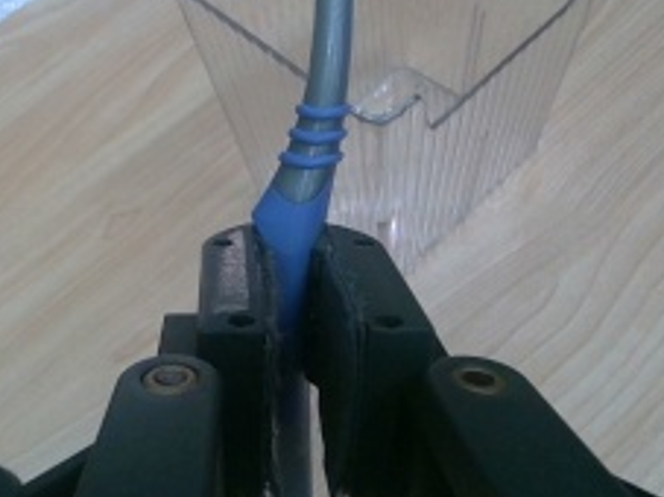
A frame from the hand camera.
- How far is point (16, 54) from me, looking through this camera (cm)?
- 36.0 cm
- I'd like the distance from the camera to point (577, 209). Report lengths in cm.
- 27.4 cm
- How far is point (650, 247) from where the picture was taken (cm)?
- 26.4 cm
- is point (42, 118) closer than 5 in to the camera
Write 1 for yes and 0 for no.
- 0
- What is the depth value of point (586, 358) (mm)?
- 243 mm
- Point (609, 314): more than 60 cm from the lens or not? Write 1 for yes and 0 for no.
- 0
